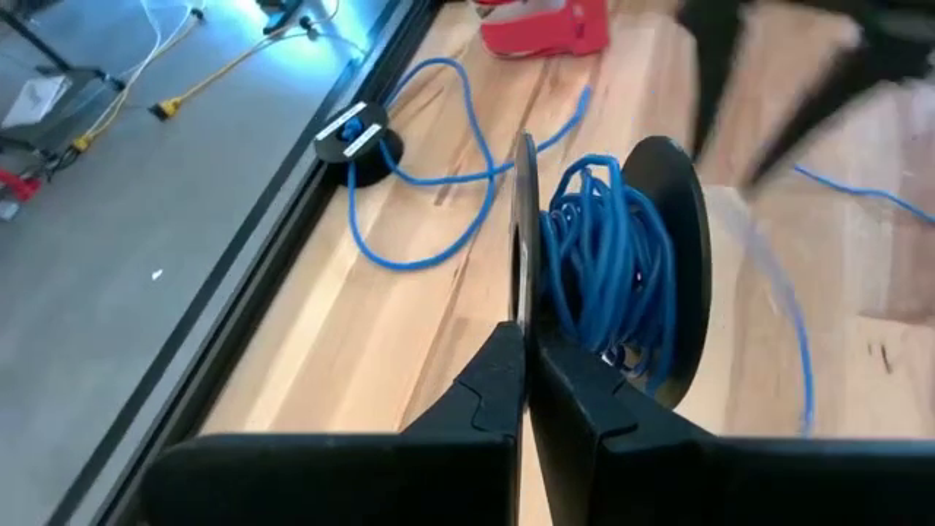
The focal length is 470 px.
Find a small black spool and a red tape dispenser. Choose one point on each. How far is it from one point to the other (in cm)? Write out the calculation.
Small black spool: at (339, 152), depth ~ 38.3 cm
Red tape dispenser: at (531, 28), depth ~ 39.6 cm
Offset across the image ~ 19.1 cm
Depth offset = 39.6 - 38.3 = 1.3 cm
Total distance = sqrt(offset across the image**2 + depth offset**2) = sqrt(19.1**2 + 1.3**2) = 19.1 cm
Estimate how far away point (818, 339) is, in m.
0.244
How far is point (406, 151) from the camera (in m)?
0.412
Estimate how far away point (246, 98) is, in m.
2.327
